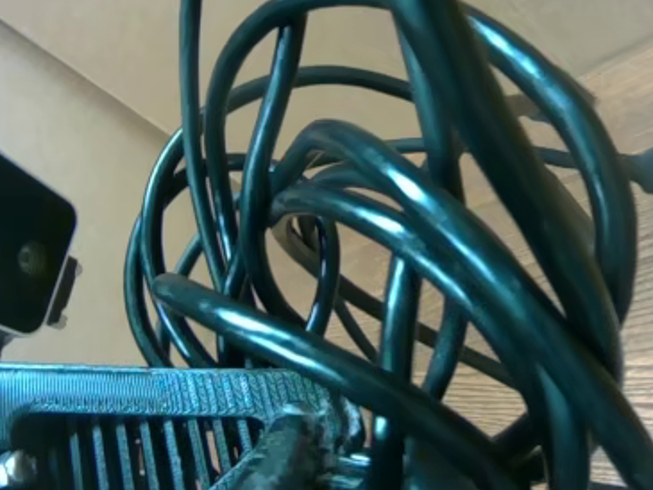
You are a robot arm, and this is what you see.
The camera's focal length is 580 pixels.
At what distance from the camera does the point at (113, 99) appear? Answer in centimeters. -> 107.3 centimeters.
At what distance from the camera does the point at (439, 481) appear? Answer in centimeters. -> 6.8 centimeters.
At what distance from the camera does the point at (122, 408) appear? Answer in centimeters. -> 11.8 centimeters.
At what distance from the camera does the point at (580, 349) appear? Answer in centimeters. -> 7.5 centimeters.
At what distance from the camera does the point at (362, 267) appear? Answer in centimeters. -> 83.8 centimeters.
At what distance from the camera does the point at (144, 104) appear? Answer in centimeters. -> 101.9 centimeters.
